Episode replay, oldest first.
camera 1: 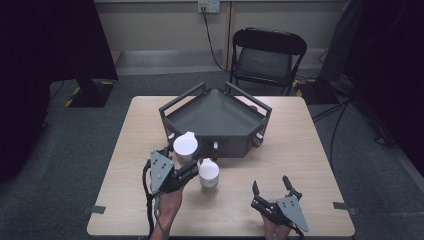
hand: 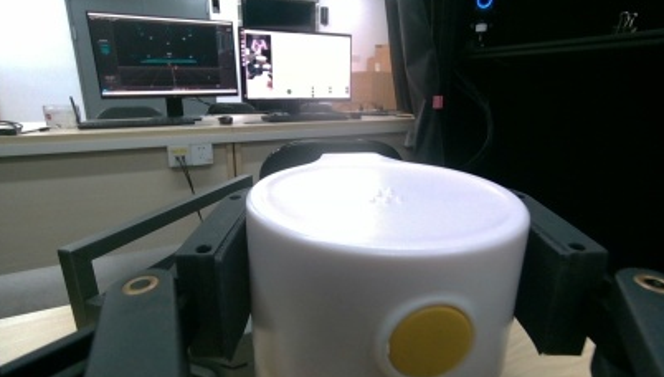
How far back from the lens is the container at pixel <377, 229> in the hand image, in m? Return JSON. {"answer_m": 0.06}
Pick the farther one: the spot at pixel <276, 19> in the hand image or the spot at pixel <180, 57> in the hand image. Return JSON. {"answer": "spot at pixel <276, 19> in the hand image"}
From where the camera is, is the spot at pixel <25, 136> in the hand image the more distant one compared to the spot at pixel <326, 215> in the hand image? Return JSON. {"answer": true}
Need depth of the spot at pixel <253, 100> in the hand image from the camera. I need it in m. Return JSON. {"answer_m": 1.86}
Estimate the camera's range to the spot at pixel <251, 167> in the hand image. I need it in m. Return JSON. {"answer_m": 1.62}
